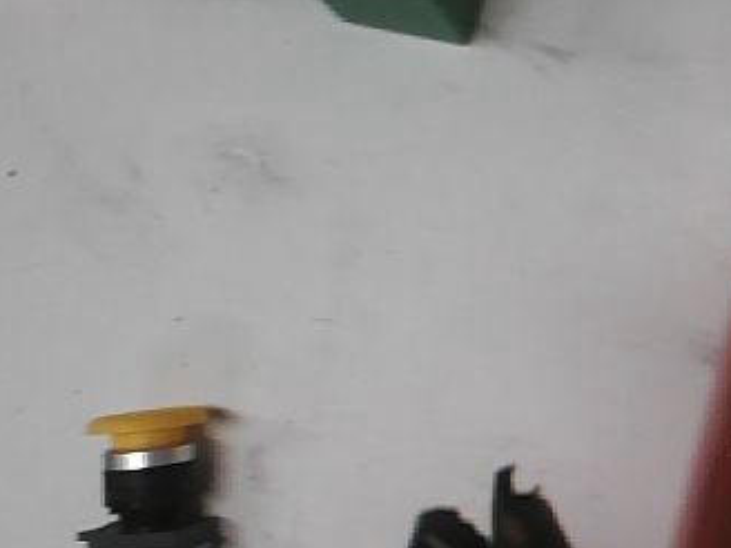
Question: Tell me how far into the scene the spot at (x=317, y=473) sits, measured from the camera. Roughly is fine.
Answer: The spot at (x=317, y=473) sits about 37 cm away.

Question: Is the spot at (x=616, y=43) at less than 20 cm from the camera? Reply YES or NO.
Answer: NO

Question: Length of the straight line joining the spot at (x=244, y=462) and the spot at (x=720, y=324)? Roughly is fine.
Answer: Approximately 17 cm.

